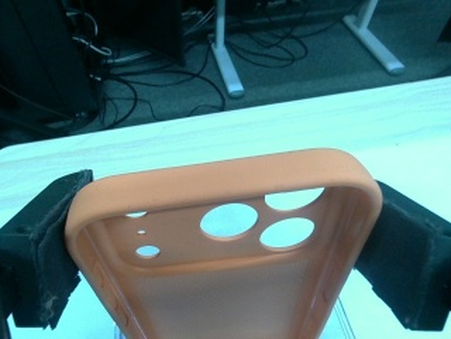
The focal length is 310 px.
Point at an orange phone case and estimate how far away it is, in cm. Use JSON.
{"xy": [188, 280], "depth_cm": 9.2}
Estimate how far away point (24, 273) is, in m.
0.068
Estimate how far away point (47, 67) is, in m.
1.102
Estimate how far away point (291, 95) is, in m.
1.338
